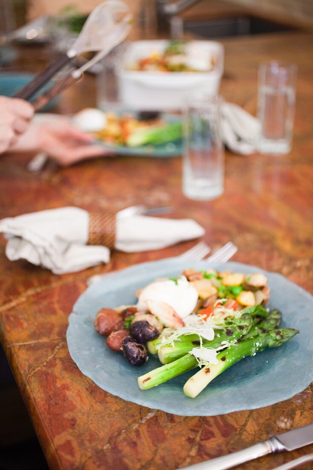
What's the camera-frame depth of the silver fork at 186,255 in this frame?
110 centimetres.
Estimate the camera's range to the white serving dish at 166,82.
154 centimetres.
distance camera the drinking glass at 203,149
128 centimetres.
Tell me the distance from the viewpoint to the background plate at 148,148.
140 centimetres.
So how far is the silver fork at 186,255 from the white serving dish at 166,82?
54 centimetres.
